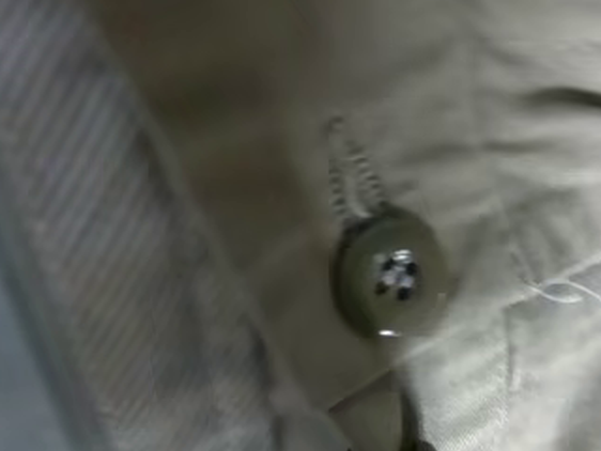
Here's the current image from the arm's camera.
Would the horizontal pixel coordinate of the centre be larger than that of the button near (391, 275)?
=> no
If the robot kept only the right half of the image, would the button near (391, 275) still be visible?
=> yes
